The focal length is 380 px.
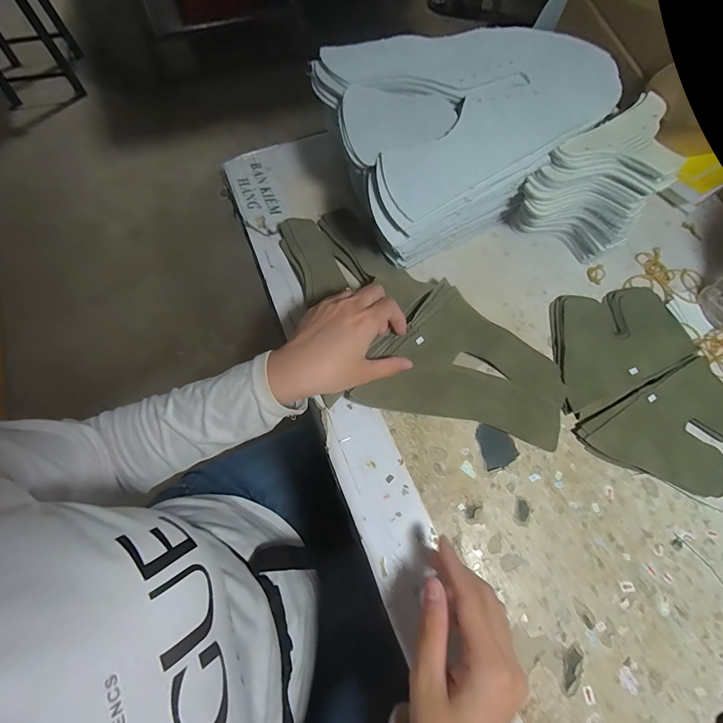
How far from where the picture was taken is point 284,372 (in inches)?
11.70

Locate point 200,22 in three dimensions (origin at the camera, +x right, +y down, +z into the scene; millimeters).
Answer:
(-785, -1653, 1854)

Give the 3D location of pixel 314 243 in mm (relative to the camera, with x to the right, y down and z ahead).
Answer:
(-50, -126, 409)

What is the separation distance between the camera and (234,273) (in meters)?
1.524

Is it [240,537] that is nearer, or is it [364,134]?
[364,134]

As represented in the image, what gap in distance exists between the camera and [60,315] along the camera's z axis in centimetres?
148.6

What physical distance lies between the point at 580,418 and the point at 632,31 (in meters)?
0.448

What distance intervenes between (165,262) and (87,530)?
156.8 centimetres

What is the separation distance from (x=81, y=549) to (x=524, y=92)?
478 mm

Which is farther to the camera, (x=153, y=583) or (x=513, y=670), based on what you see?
(x=513, y=670)

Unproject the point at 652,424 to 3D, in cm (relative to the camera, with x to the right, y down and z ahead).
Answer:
(27.0, 5.9, 35.3)

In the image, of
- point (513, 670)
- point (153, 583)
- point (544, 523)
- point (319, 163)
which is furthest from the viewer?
point (319, 163)

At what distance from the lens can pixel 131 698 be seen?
0.542 feet

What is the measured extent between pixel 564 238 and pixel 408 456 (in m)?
0.307

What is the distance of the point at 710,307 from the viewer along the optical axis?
412 mm

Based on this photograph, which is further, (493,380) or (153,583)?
(493,380)

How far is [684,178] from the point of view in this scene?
0.433m

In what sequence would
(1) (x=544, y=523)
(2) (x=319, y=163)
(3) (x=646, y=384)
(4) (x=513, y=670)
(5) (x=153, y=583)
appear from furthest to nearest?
(2) (x=319, y=163) → (3) (x=646, y=384) → (1) (x=544, y=523) → (4) (x=513, y=670) → (5) (x=153, y=583)

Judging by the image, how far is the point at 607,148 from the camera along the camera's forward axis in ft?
1.103

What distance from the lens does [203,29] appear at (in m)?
1.843

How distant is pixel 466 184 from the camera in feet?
1.048

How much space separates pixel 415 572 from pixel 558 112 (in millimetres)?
423

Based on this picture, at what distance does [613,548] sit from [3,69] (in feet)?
9.198
